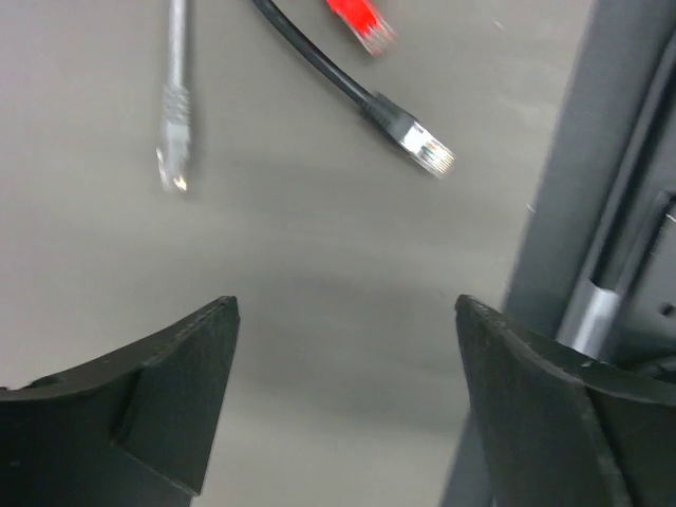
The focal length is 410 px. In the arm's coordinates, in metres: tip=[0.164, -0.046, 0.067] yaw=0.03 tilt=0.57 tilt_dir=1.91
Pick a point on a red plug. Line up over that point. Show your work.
Red plug: pixel (364, 21)
Where the gripper would land: (369, 255)
Offset right in the image ≈ -0.002 m
Offset up in the image ≈ 0.100 m
Image right, in the arm's axes = (cos(yaw), sin(yaw)) = (cos(0.03), sin(0.03)) = (1.000, 0.030)
Image up, in the arm's axes = (-sin(yaw), cos(yaw)) = (-0.030, 1.000)
Move = offset right × image right + offset up × image up = -0.002 × (1.000, 0.030) + 0.100 × (-0.030, 1.000) = (-0.005, 0.100) m
New position = tip + move = (0.164, -0.046) + (-0.005, 0.100) = (0.159, 0.054) m
Distance to move = √((-0.005)² + 0.100²) = 0.100 m
Lined up already (within 0.02 m)? 0.100 ≥ 0.02, so no
